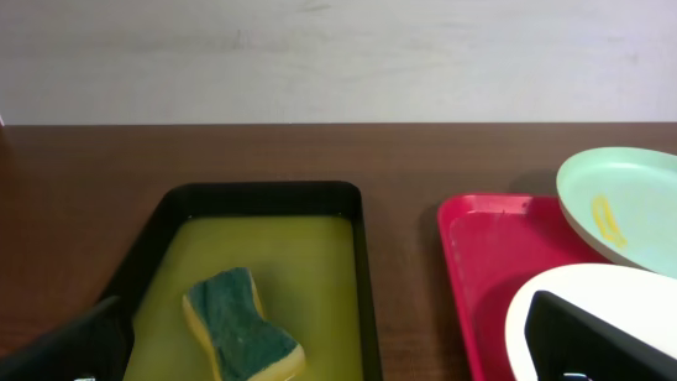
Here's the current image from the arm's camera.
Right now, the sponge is 17.6cm from the gripper tips.
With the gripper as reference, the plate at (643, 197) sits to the right.
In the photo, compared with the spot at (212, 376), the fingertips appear higher.
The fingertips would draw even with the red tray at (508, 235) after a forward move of 24.4cm.
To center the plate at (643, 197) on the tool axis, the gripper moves 31.4cm right and 12.5cm down.
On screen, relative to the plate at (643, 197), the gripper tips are lower.
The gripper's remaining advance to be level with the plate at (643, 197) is 28.0cm.
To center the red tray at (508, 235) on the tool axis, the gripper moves 16.6cm right and 14.7cm down.
